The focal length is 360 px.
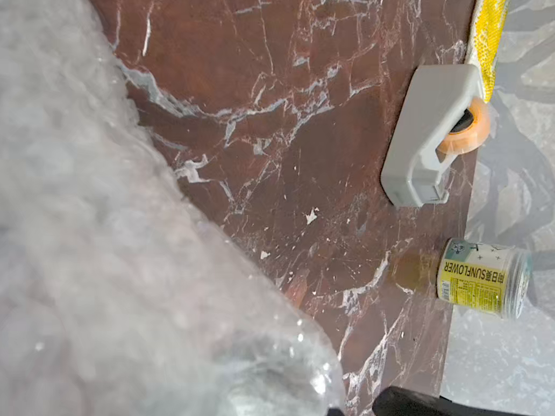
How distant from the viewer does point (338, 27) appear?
0.246 meters

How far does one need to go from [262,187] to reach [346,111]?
0.098m

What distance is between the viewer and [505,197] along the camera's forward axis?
60.4cm

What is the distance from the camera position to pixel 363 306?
33.4 cm

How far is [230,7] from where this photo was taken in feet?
0.575

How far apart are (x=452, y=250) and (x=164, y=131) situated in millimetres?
444

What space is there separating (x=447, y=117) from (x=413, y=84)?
4.8cm

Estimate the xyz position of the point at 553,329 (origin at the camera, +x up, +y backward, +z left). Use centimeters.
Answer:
(-17.0, -57.0, -40.7)

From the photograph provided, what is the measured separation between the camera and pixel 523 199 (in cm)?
59.0

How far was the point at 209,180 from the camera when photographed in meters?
0.177

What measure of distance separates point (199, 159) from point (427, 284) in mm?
386

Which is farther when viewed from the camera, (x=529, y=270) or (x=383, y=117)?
(x=529, y=270)

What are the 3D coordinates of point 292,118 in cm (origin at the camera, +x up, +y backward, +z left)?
(5.0, -22.1, -0.8)

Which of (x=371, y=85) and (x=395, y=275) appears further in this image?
(x=395, y=275)

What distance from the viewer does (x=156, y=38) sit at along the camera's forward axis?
14.7 cm

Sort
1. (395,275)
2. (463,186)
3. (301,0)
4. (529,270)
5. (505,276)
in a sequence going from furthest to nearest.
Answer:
1. (529,270)
2. (463,186)
3. (505,276)
4. (395,275)
5. (301,0)

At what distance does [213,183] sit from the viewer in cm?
18.0

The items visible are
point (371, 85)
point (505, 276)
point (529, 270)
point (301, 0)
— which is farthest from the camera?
point (529, 270)

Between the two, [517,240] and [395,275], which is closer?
[395,275]

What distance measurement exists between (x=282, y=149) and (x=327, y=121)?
0.051m

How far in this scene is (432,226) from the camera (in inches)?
17.71

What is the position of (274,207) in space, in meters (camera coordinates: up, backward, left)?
(0.000, -0.218, 0.003)

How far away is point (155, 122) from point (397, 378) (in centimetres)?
40.2
